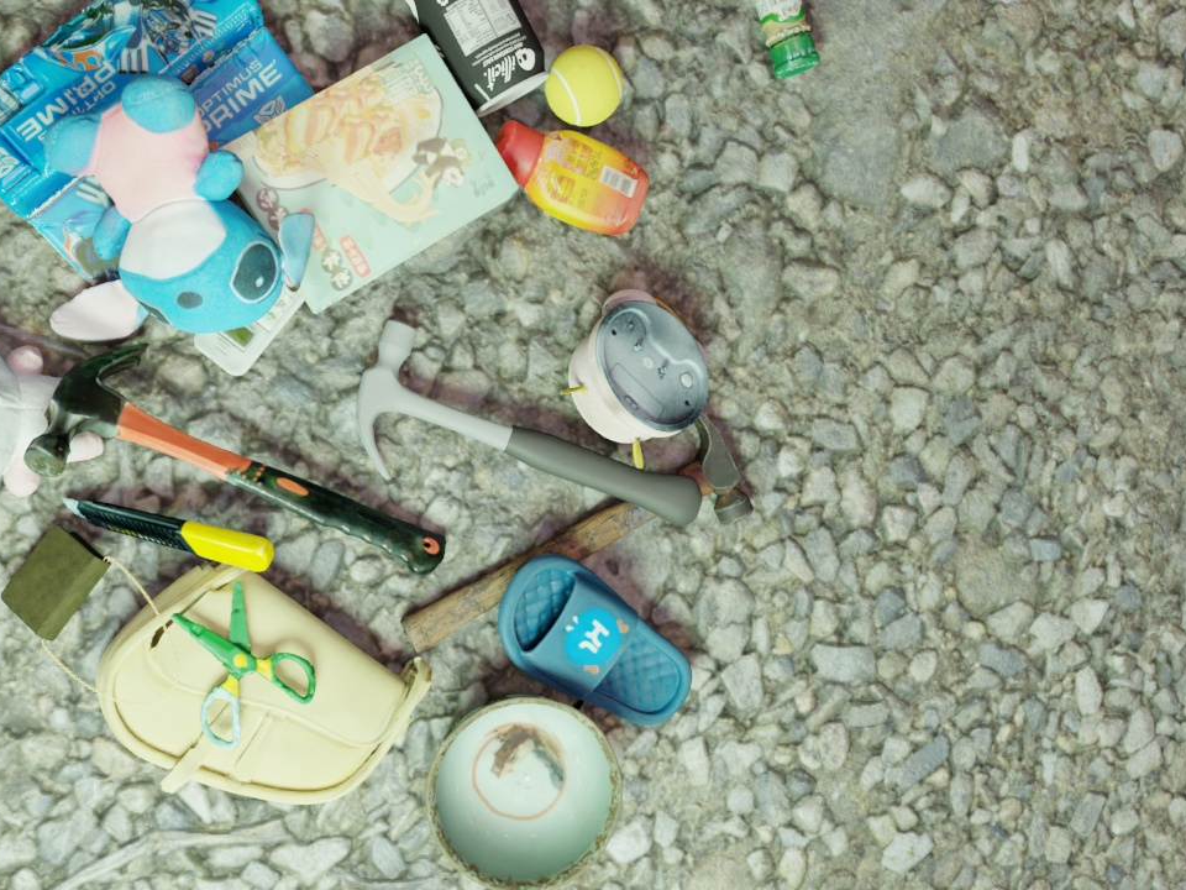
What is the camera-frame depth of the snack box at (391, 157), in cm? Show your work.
Edge pixels: (253, 216), (462, 92)
Physical span across the view ≈ 19.4 cm
Span in pixels = sqrt((462 - 253)^2 + (216 - 92)^2) = 243 px
Focal length ≈ 1130 px
Distance from the camera = focal length * physical span / span in pixels = 1130 * 19.4 / 243 = 90.2 cm
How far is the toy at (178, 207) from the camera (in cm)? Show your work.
Edge pixels: (45, 135), (299, 282)
Physical span across the view ≈ 21.6 cm
Span in pixels = sqrt((299 - 45)^2 + (282 - 135)^2) = 293 px
Distance from the camera = focal length * physical span / span in pixels = 1130 * 21.6 / 293 = 83.3 cm
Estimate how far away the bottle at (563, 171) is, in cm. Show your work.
Edge pixels: (495, 144), (642, 207)
Physical span across the view ≈ 13.6 cm
Span in pixels = sqrt((642 - 495)^2 + (207 - 144)^2) = 160 px
Distance from the camera = focal length * physical span / span in pixels = 1130 * 13.6 / 160 = 96.0 cm
